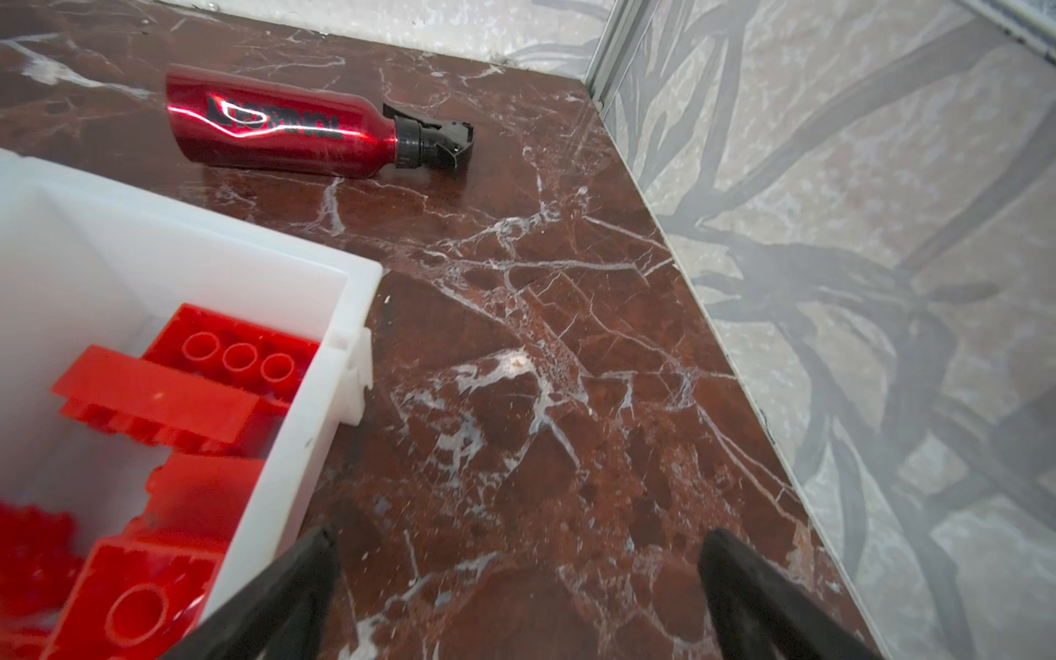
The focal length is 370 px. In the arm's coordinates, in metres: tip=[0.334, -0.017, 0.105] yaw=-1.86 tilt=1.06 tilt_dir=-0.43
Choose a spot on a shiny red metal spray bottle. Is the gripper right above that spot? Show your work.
Shiny red metal spray bottle: at (274, 122)
Where the gripper would land: (458, 566)
Gap right in the image ~ -0.130 m
Gap up in the image ~ 0.206 m
Image right, in the arm's axes = (cos(yaw), sin(yaw)) = (cos(-1.86), sin(-1.86)) = (-0.285, -0.958)
Image up, in the arm's axes = (-sin(yaw), cos(yaw)) = (0.958, -0.285)
Move = gap right * image right + gap up * image up = -0.130 * (-0.285, -0.958) + 0.206 * (0.958, -0.285) = (0.234, 0.066) m
Goal = tip + move = (0.334, -0.017) + (0.234, 0.066) = (0.568, 0.049) m
Length of the move = sqrt(0.234**2 + 0.066**2) = 0.243 m
Lined up (within 0.02 m)? 0.243 >= 0.02, so no
